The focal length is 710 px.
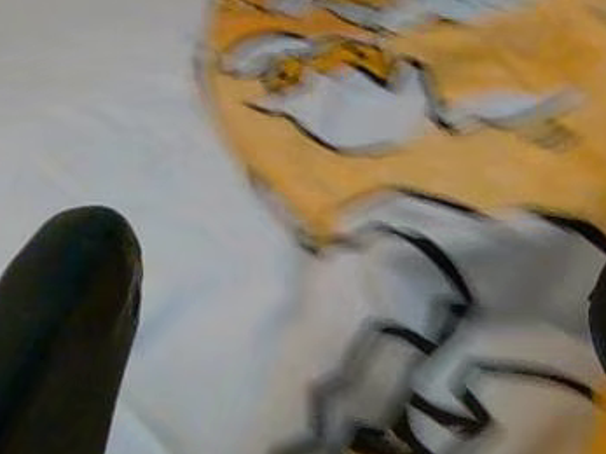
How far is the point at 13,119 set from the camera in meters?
0.541

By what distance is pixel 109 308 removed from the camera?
0.288 feet

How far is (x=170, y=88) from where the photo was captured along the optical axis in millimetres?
569

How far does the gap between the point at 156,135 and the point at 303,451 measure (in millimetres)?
295

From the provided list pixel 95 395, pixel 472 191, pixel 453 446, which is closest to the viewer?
pixel 95 395

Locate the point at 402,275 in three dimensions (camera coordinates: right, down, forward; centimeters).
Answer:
(3.9, 1.9, 28.3)

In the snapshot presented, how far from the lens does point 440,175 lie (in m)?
0.328

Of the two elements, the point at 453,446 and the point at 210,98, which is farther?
the point at 210,98

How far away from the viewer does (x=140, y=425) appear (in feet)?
0.974

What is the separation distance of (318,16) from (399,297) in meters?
0.451

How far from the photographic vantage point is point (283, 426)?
0.869 feet

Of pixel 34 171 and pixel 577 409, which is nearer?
pixel 577 409

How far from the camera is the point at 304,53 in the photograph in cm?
56.5

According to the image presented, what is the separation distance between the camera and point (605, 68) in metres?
0.406

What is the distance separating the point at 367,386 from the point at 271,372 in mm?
45

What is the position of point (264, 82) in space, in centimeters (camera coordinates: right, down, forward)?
(-2.9, -10.6, 52.5)

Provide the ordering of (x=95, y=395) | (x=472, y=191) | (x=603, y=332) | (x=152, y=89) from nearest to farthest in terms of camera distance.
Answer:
(x=95, y=395)
(x=603, y=332)
(x=472, y=191)
(x=152, y=89)

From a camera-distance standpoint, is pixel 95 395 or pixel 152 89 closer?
pixel 95 395

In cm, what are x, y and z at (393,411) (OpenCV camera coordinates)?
(3.3, 6.7, 25.9)

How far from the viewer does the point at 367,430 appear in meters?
0.257

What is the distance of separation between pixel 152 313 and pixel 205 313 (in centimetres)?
2.5

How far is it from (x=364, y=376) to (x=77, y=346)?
0.200 m

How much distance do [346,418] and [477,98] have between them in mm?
217
